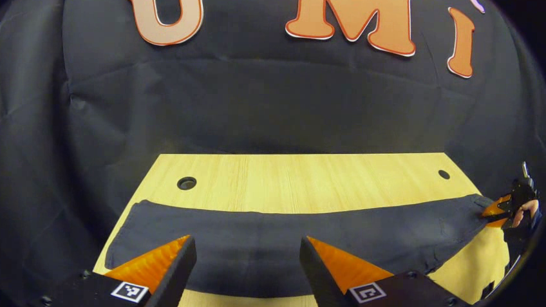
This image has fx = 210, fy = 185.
Query: how much deeper in the frame is the wooden table at [300, 183] than the spot at [233, 300]
Result: roughly 283 mm
Query: Estimate depth: the spot at [92, 206].
Result: roughly 563 mm
Query: Find the depth of the spot at [330, 289].
Result: roughly 80 mm
Query: Tell me the distance from the viewpoint to the spot at [291, 57].
Result: roughly 490 mm
Query: At what distance from the camera does the spot at [77, 94] appear?
Result: roughly 421 mm
Query: Given 300 mm, is the spot at [150, 201] nearer the camera than that? True or false?
Result: false
